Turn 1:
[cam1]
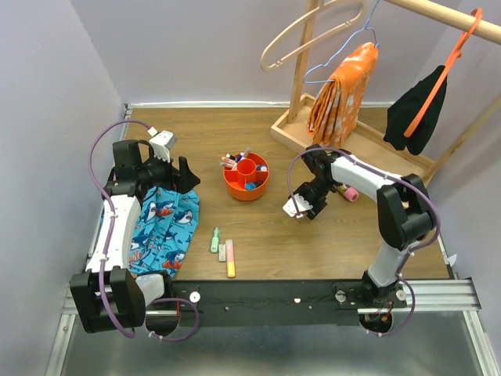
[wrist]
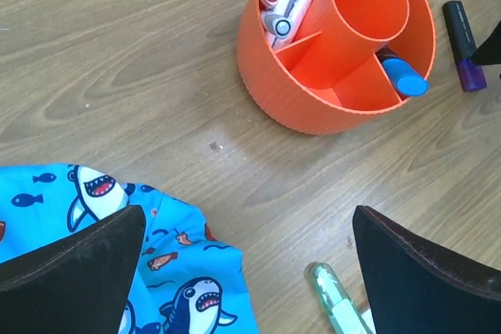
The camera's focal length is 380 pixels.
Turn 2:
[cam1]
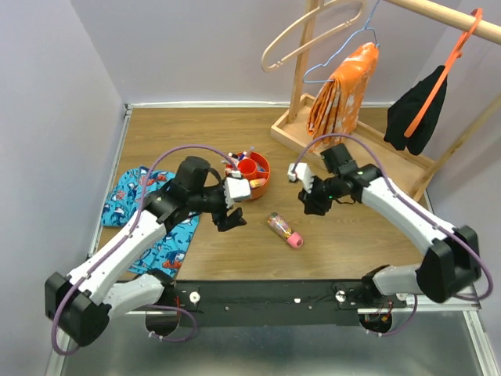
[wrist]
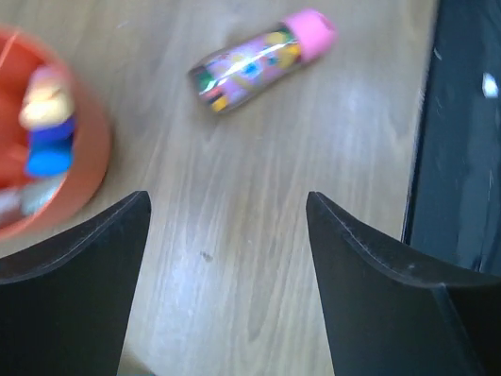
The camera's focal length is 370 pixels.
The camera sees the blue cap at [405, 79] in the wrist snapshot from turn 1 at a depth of 0.27 meters.
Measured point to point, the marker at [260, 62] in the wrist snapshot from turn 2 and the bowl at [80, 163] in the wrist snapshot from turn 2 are 0.16 meters apart.
